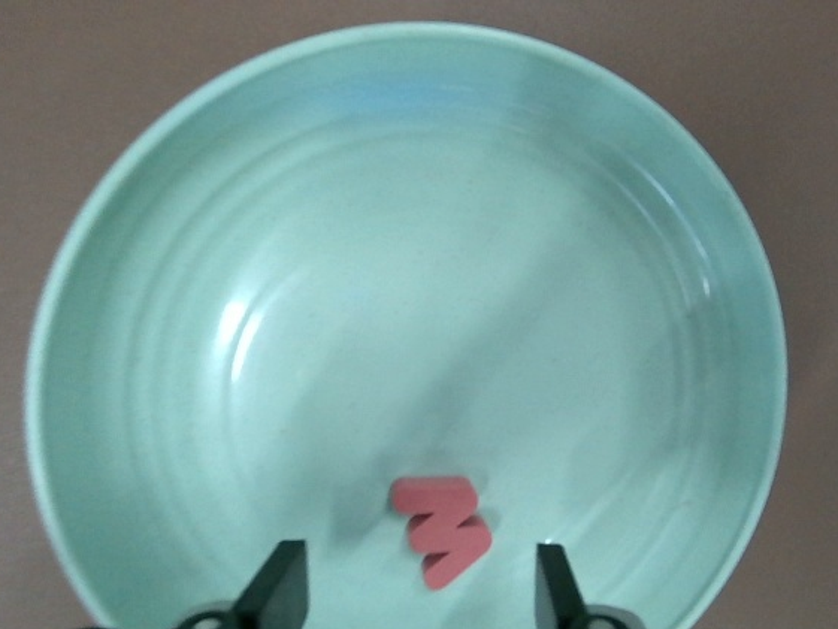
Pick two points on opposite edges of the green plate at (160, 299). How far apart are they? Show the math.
True size ≈ 19.3 cm
Edges: (27, 370), (786, 370)
Apparent size = 786 − 27 = 759 px
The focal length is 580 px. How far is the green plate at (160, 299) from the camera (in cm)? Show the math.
Depth = focal length × true size / apparent size = 580 × 19.3 / 759 = 14.7 cm
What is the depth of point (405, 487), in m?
0.171
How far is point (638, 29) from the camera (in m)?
0.163
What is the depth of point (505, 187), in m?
0.160
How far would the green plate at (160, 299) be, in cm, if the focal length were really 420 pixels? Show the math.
Depth = focal length × true size / apparent size = 420 × 19.3 / 759 = 10.7 cm
